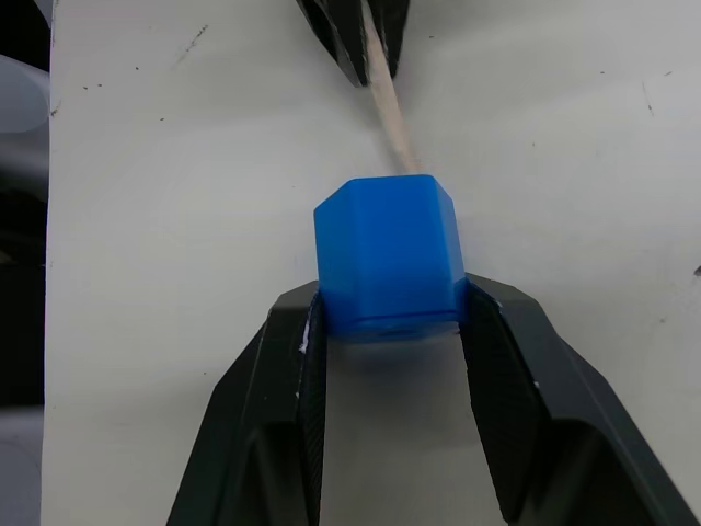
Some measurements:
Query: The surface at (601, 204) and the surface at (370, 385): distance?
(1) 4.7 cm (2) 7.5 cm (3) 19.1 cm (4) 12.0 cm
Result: (2)
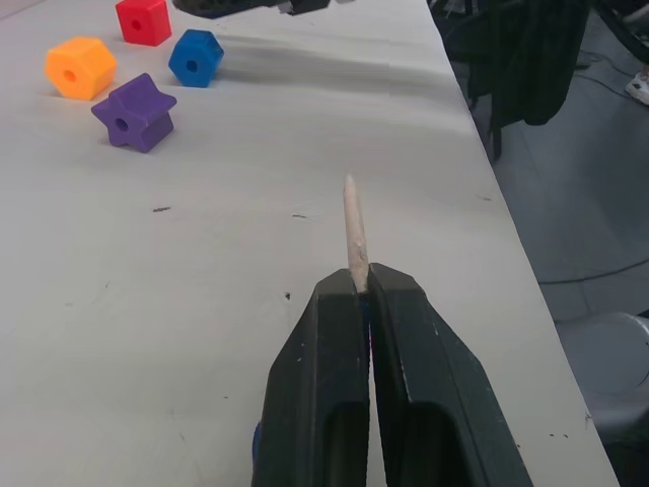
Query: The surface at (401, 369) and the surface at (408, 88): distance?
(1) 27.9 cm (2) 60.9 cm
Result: (1)
